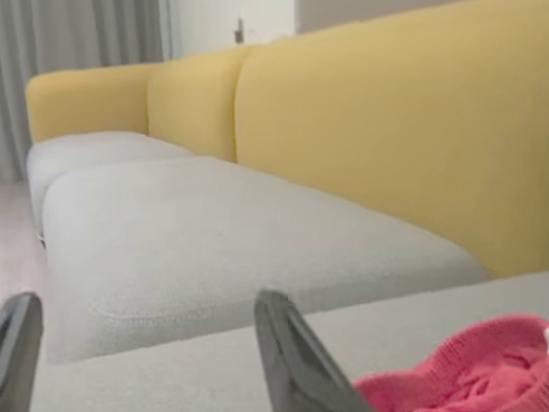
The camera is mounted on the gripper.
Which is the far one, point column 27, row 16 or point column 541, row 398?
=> Point column 27, row 16.
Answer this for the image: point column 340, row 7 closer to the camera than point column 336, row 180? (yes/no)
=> No.
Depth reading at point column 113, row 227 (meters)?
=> ~0.9 m.
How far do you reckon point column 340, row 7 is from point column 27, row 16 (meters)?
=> ~2.4 m.
